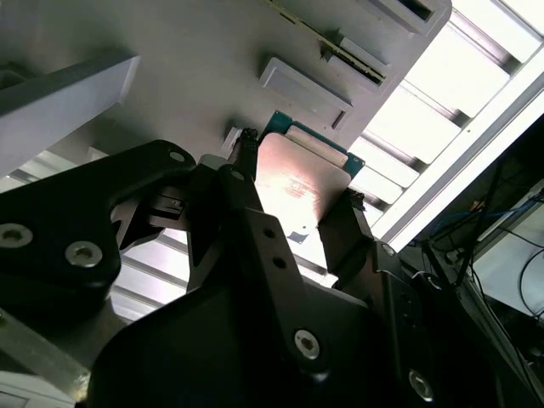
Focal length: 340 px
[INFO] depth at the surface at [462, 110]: 8.6 in
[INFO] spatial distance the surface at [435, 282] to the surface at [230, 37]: 6.5 in
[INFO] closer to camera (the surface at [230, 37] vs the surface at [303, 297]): the surface at [303, 297]
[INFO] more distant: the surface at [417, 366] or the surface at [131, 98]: the surface at [131, 98]
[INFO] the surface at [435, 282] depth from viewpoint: 4.3 in
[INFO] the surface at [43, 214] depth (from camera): 2.6 in
